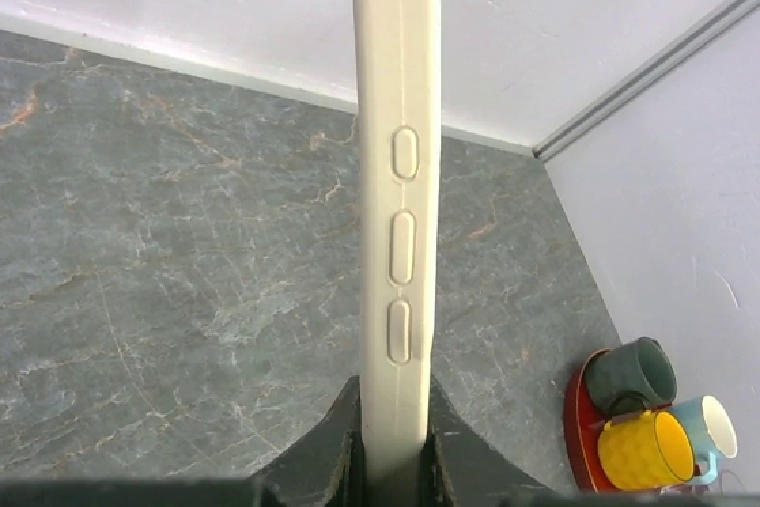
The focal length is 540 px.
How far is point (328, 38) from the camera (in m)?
0.574
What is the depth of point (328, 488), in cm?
7.4
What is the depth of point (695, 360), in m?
0.822
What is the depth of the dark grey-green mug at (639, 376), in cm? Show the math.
Real size: about 11.4 cm
Edges: (591, 396), (670, 364)
Apparent size = sqrt((670 - 591)^2 + (396 - 364)^2) = 85 px
Distance = focal length * real size / apparent size = 540 * 11.4 / 85 = 72.4 cm
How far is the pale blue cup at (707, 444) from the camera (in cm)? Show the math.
Real size: about 9.8 cm
Edges: (695, 398), (716, 476)
Apparent size = sqrt((716 - 695)^2 + (476 - 398)^2) = 81 px
Distance = focal length * real size / apparent size = 540 * 9.8 / 81 = 65.3 cm
